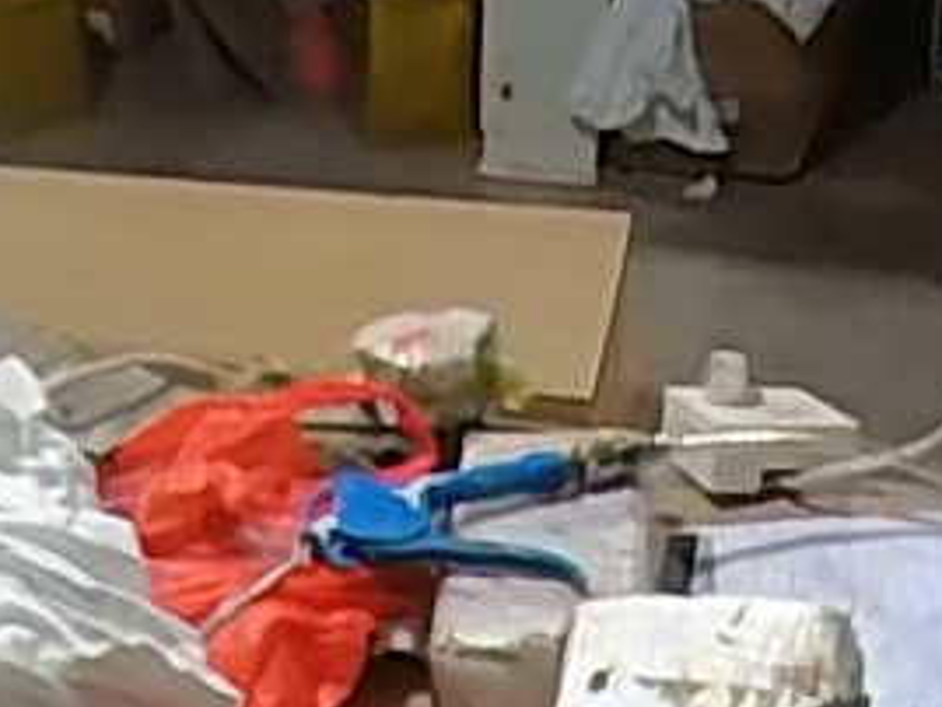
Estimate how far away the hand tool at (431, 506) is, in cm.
98.2
